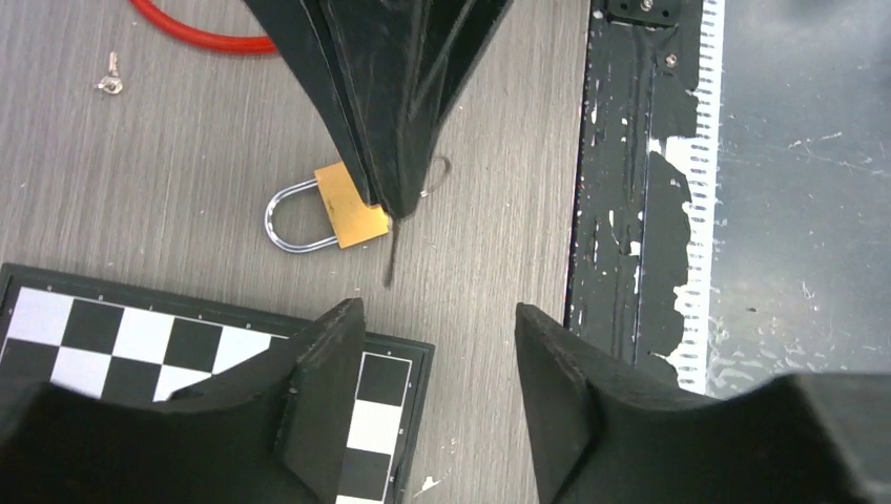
Q1. is the brass padlock seen at (360, 221) more right than the gripper fingers
True or false?
A1. False

Q2. Is the black-and-white chessboard seen at (125, 343) to the gripper's left or to its right?
A2. left

Q3. How far forward along the tool axis does the black-and-white chessboard seen at (125, 343) sit relative to the gripper's fingertips in cm? Just the number.
A3. 8

Q4. how far ahead of the gripper tips is the brass padlock seen at (360, 221) along its axis
Answer in cm. Just the number.
A4. 17

